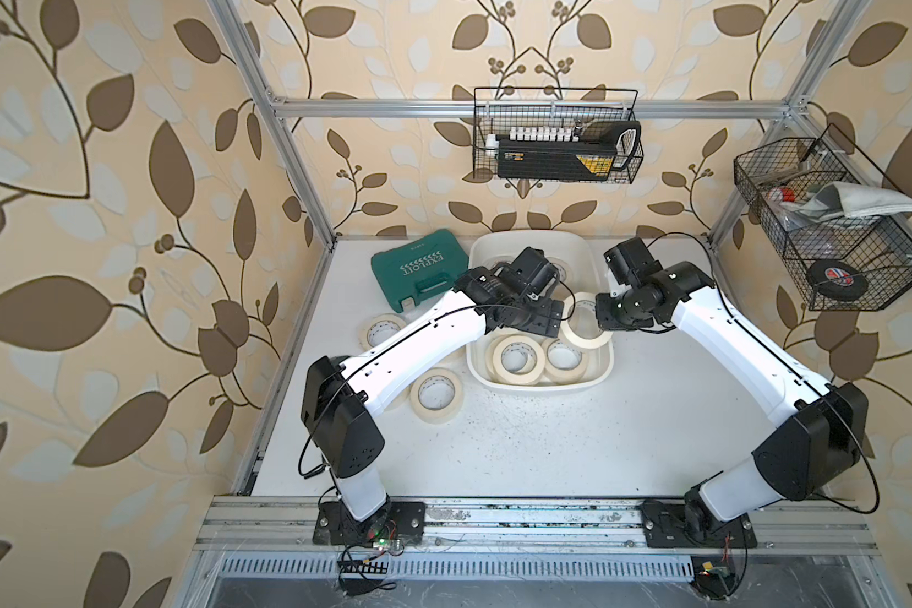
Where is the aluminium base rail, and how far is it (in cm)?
(465, 537), 74.3 cm
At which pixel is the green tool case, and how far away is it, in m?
(409, 272), 1.085 m
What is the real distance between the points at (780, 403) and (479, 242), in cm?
78.6
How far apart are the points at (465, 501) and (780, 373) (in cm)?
59.9
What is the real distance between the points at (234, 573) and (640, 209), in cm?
123.3
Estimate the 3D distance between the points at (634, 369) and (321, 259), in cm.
95.6
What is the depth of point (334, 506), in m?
0.767
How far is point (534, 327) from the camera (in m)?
0.697
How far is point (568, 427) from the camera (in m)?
0.876
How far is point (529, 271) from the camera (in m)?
0.589
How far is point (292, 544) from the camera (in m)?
0.735
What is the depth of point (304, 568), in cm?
71.6
